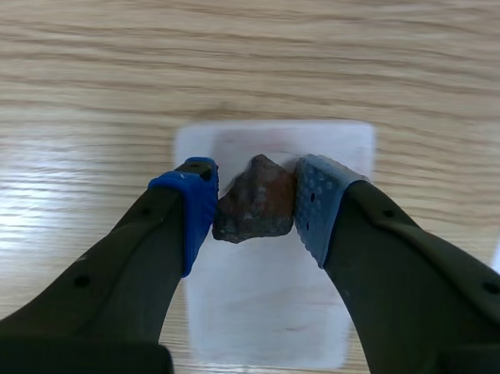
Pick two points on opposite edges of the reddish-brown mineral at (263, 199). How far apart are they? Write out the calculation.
Actual size: about 2.5 cm
Edges: (223, 196), (293, 202)
Size in the image = sqrt((293 - 223)^2 + (202 - 196)^2) = 70 px
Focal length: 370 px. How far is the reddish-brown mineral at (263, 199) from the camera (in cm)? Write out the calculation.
Distance = focal length * actual size / size in the image = 370 * 2.5 / 70 = 13.2 cm
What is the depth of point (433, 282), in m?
0.07
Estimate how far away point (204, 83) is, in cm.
12.0
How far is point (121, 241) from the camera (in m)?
0.09
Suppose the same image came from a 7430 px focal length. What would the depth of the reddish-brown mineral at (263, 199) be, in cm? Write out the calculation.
Distance = focal length * actual size / size in the image = 7430 * 2.5 / 70 = 265.4 cm
